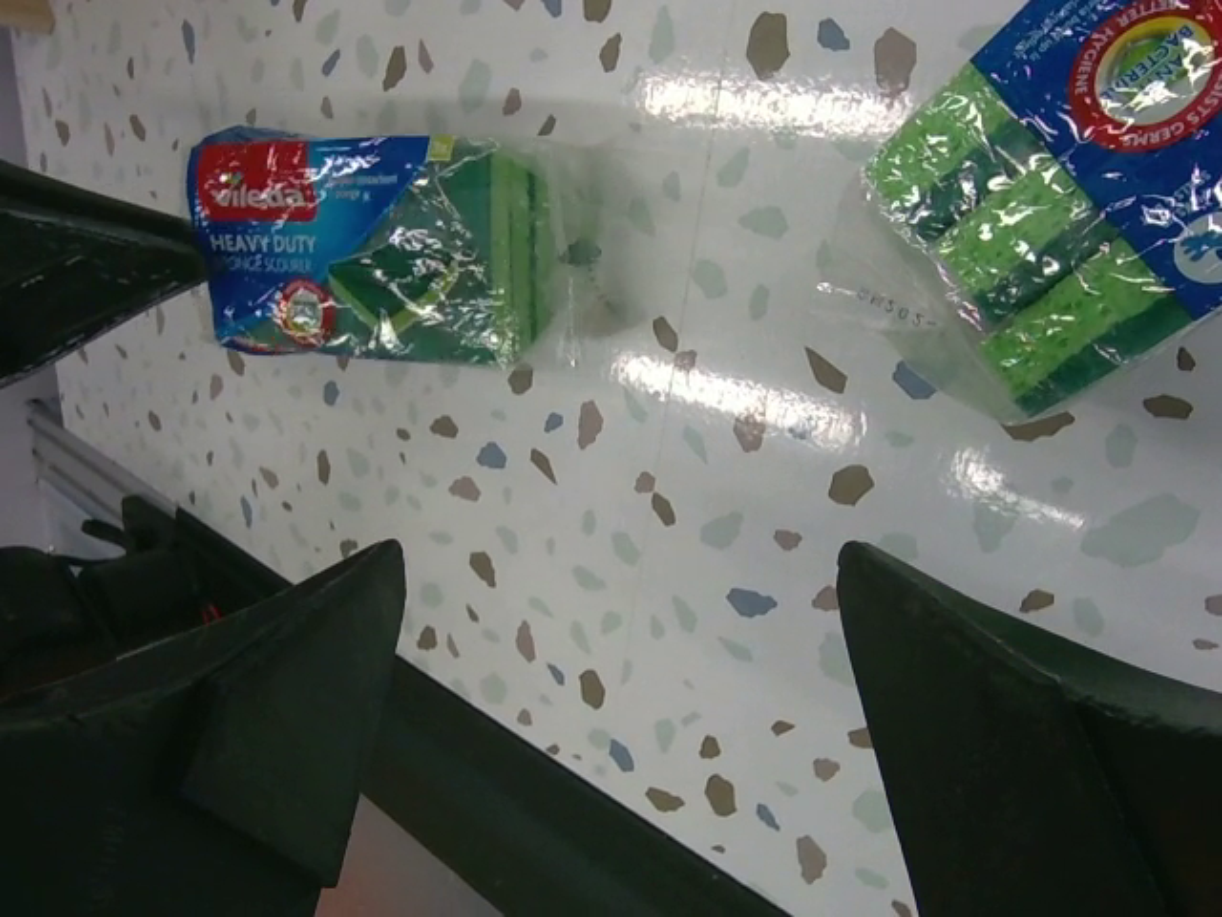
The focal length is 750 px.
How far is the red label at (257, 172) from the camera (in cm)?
24.7
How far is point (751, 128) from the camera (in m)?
0.239
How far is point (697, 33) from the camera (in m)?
0.242
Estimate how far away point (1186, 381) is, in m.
0.188
